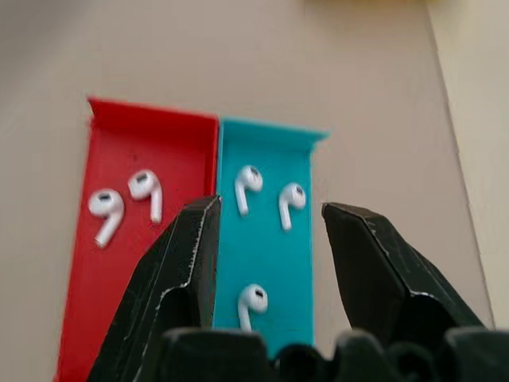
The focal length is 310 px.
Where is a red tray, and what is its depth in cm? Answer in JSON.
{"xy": [172, 143], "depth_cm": 19.8}
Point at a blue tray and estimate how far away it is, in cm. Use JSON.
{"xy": [257, 234], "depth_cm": 20.1}
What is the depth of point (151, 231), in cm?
18.8
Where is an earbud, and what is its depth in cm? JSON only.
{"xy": [105, 202], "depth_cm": 18.1}
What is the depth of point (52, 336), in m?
0.165
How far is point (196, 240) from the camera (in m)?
0.070
